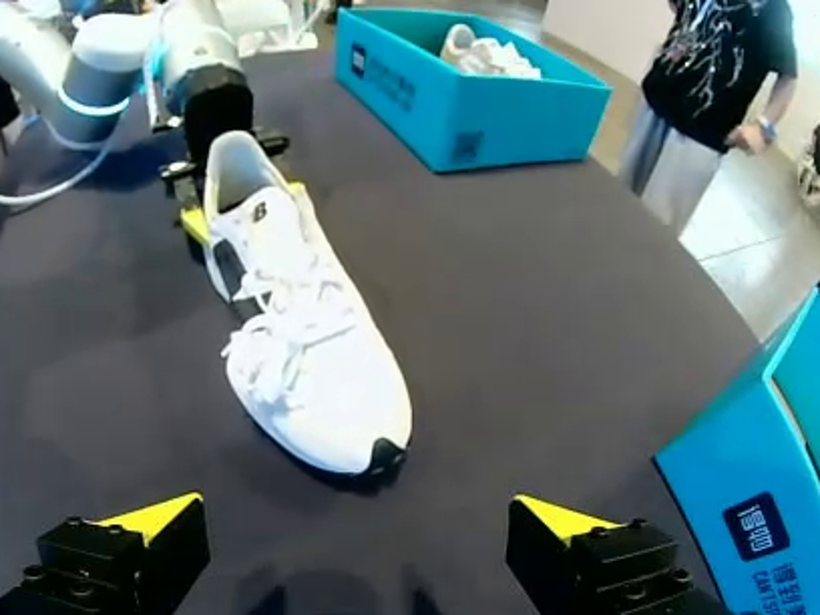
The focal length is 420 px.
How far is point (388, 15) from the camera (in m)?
0.588
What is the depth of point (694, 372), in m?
0.359
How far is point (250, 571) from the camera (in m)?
0.245
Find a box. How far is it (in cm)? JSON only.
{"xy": [463, 121], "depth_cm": 43.9}
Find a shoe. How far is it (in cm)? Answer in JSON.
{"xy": [312, 368], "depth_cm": 25.4}
